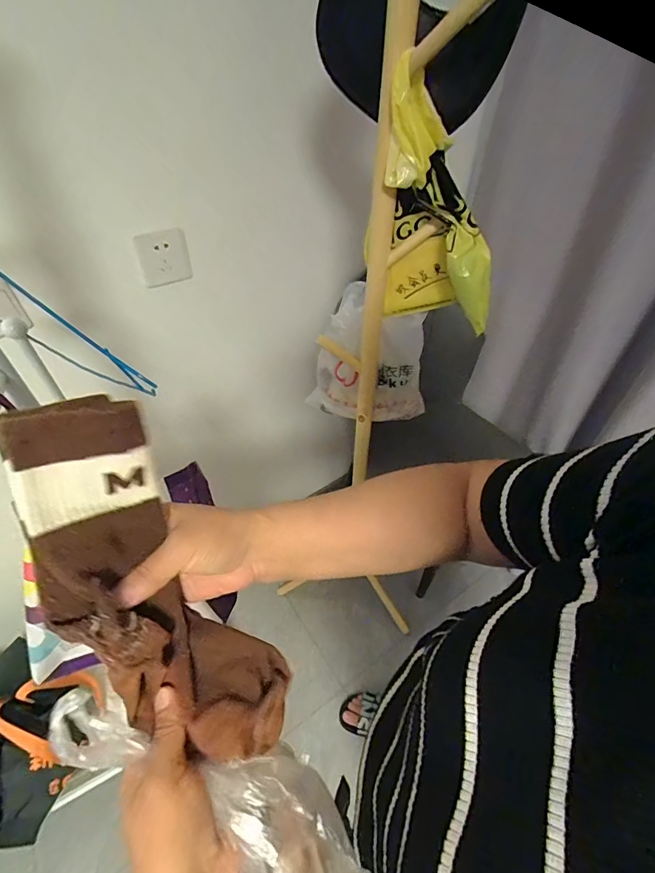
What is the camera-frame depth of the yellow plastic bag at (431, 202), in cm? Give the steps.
Edge pixels: (408, 50), (408, 313)
Actual size across the view ~ 34.3 cm
Size in the image = 313 - 50 = 263 px
Focal length ~ 420 px
Depth = focal length * actual size / size in the image = 420 * 34.3 / 263 = 54.8 cm
